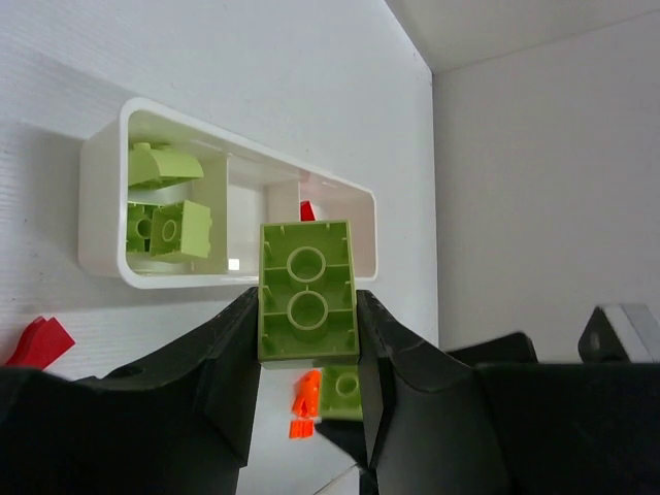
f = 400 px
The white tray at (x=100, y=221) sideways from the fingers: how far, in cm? 11.4 cm to the left
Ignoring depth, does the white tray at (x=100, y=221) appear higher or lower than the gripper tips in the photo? Higher
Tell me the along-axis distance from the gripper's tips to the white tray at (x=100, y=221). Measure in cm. Around 6.2 cm
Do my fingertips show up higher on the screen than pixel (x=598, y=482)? Yes
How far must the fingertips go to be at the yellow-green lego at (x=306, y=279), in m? Around 0.018 m
